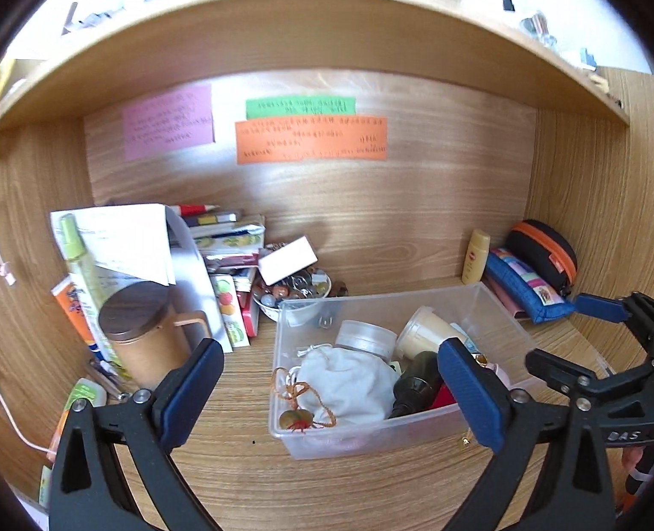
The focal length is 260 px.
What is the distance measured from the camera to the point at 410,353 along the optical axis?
25.3 centimetres

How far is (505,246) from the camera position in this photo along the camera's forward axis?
445 mm

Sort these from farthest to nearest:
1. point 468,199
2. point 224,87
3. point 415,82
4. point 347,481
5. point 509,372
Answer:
point 468,199 → point 415,82 → point 224,87 → point 509,372 → point 347,481

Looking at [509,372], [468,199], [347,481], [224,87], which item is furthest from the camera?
[468,199]

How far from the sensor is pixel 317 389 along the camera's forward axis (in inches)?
7.53

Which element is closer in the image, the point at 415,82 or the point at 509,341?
the point at 509,341

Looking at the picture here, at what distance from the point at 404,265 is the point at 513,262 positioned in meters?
0.198

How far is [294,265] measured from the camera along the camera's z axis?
32.4cm

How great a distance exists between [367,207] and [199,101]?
0.289 meters

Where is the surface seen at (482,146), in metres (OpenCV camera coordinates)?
(0.262, -0.202, 0.354)

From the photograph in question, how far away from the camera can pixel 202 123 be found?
287 millimetres

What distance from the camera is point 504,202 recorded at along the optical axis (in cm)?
40.6

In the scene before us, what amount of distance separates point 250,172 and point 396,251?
260mm

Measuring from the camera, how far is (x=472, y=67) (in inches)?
10.04

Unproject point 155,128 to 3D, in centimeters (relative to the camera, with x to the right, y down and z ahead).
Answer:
(-24.2, -19.2, 27.2)

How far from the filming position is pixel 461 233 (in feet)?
1.399

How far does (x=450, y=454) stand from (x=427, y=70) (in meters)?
0.465

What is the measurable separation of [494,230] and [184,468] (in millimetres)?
595

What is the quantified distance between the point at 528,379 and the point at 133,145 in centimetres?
54.7

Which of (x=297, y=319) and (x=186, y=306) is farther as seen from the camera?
(x=297, y=319)

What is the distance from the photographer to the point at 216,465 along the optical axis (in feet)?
0.581

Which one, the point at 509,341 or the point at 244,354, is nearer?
the point at 509,341

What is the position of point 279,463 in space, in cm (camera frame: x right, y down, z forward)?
(-4.5, 18.2, 18.8)
